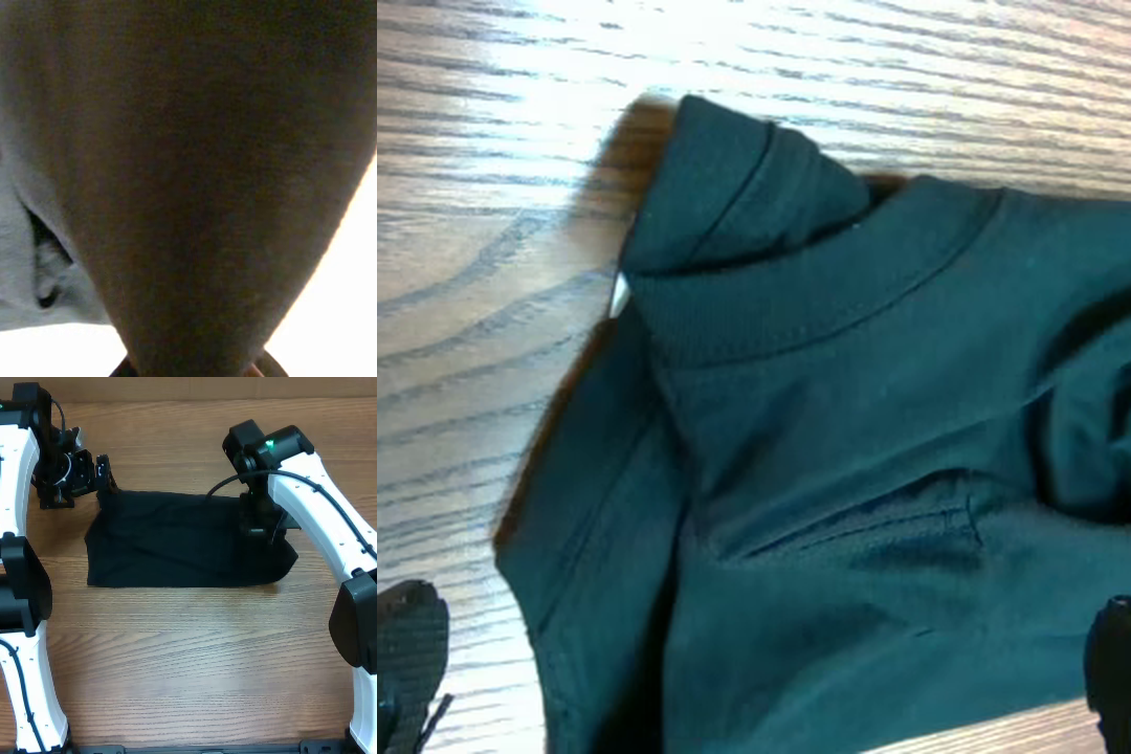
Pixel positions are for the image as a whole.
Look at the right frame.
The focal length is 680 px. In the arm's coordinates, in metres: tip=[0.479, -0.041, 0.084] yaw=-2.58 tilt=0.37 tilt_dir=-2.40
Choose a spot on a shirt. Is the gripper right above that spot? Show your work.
Shirt: pixel (979, 419)
Where the gripper would land: (644, 387)
Gap right in the image ≈ 0.099 m
Gap up in the image ≈ -0.021 m
Image right, in the arm's axes = (cos(yaw), sin(yaw)) = (cos(-2.58), sin(-2.58)) = (-0.846, -0.533)
Image up, in the arm's axes = (-sin(yaw), cos(yaw)) = (0.533, -0.846)
Move = gap right · image right + gap up · image up = 0.099 · (-0.846, -0.533) + (-0.021) · (0.533, -0.846) = (-0.095, -0.035) m
Goal = tip + move = (0.479, -0.041) + (-0.095, -0.035) = (0.384, -0.076) m
Distance to move = √((-0.095)² + (-0.035)²) = 0.101 m
Lined up (within 0.02 m)? 0.101 ≥ 0.02, so no
